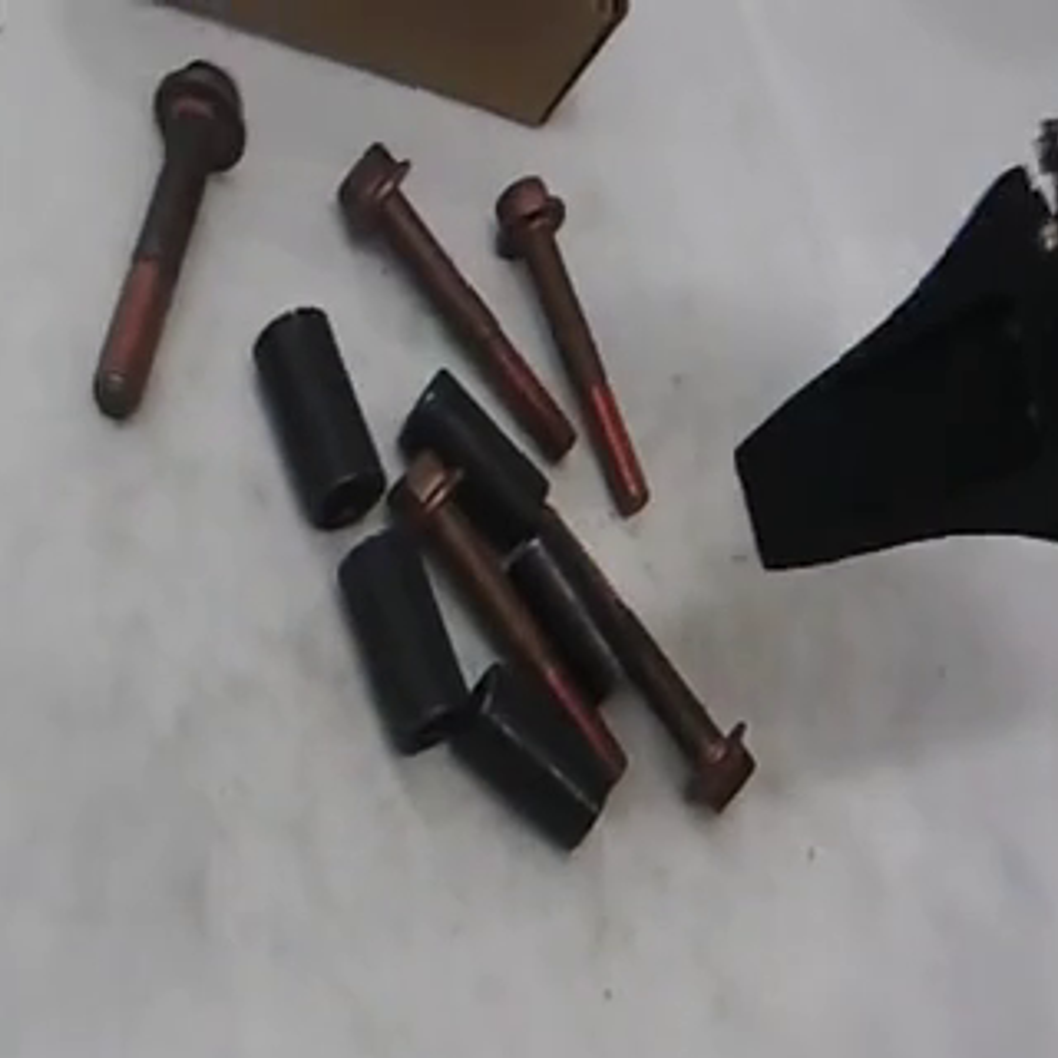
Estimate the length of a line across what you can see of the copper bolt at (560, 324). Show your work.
Real size: about 7.1 cm
Opposite edges: (518, 183), (612, 496)
Size in pixels = sqrt((612 - 518)^2 + (496 - 183)^2) = 327 px
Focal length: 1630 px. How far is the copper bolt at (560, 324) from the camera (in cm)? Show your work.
Depth = focal length * real size / size in pixels = 1630 * 7.1 / 327 = 35.4 cm
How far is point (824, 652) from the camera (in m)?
0.37
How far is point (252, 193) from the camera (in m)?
0.31
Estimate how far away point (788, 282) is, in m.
0.42
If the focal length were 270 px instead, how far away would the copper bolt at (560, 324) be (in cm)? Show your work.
Depth = focal length * real size / size in pixels = 270 * 7.1 / 327 = 5.9 cm
